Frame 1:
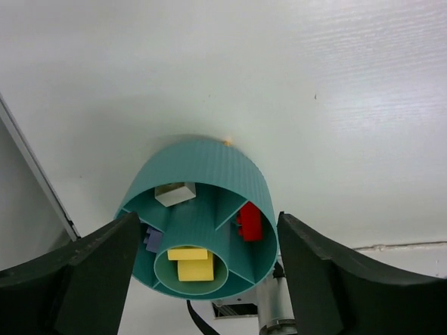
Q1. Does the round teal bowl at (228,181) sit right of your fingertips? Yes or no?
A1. yes

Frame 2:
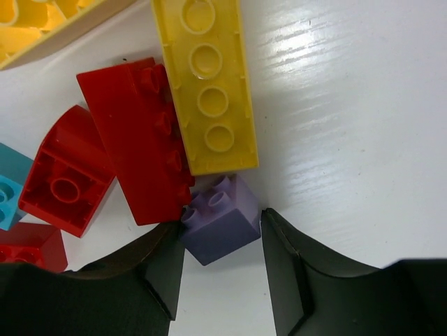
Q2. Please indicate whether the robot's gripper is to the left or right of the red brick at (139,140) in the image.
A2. right

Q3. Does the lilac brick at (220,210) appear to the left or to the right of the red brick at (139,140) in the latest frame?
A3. right

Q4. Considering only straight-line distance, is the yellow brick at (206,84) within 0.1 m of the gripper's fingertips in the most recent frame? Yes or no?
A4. yes

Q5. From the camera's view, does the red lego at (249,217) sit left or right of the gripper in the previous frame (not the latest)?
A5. right

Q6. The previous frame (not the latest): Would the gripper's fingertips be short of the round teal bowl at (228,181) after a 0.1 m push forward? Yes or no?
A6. no

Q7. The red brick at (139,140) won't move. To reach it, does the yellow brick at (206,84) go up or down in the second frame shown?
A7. down

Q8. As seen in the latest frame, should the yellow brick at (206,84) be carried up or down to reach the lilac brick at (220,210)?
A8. down

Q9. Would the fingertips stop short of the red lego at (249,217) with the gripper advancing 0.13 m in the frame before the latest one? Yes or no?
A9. no

